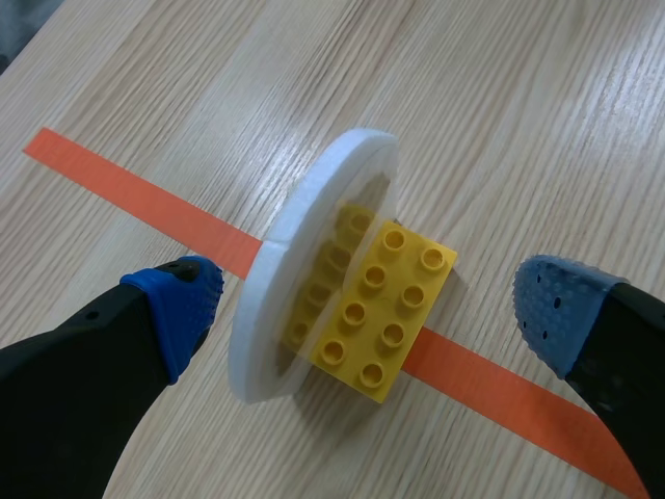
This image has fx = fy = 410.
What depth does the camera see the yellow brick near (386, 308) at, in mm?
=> 158 mm.
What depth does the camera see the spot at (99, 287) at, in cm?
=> About 21.3 cm.
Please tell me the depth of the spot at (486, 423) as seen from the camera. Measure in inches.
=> Somewhere near 6.2 in.
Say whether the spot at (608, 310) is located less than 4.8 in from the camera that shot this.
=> Yep.
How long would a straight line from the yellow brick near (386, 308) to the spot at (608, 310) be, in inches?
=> They're about 3.3 in apart.
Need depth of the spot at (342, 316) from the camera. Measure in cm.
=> 15.5 cm or so.
